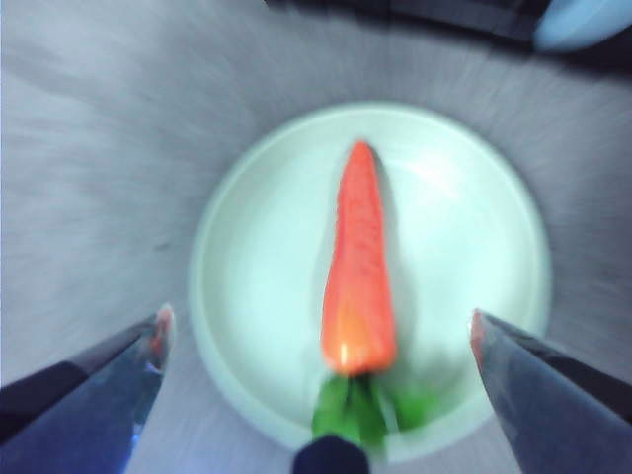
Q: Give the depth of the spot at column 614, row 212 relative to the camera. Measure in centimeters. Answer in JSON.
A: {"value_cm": 24.8}
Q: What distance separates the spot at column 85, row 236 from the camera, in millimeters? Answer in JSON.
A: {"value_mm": 324}
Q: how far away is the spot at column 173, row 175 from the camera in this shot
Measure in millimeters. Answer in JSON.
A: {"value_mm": 318}
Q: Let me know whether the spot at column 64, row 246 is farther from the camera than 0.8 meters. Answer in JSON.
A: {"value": false}
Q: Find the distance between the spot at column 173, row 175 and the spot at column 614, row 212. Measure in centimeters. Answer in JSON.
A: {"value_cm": 27.9}
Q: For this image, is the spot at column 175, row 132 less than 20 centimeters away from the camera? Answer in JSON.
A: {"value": false}
